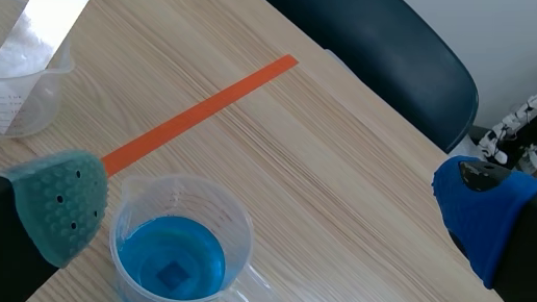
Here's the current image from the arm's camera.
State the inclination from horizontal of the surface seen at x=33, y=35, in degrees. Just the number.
54
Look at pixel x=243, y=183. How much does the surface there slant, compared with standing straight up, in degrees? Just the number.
90
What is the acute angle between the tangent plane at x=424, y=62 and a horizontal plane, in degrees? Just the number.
42
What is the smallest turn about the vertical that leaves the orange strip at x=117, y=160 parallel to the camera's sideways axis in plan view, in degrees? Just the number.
50
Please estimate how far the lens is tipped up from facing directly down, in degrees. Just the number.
41
